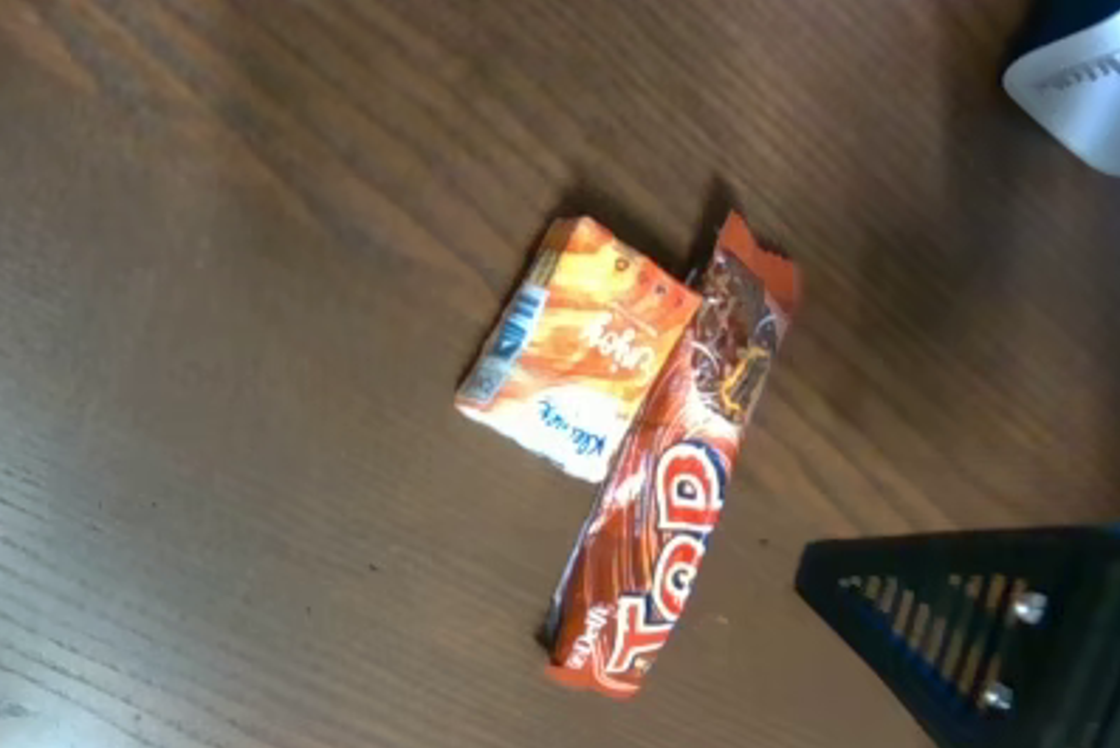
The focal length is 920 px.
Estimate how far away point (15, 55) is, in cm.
25.3
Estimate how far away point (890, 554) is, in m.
0.224
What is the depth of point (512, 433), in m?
0.300
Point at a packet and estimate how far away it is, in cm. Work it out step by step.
Position in the image: (641, 546)
Endpoints: (586, 686), (758, 244)
Apparent size = sqrt((758 - 586)**2 + (686 - 244)**2) = 474 px
Actual size ~ 16.9 cm
Distance = focal length * actual size / apparent size = 920 * 16.9 / 474 = 32.8 cm
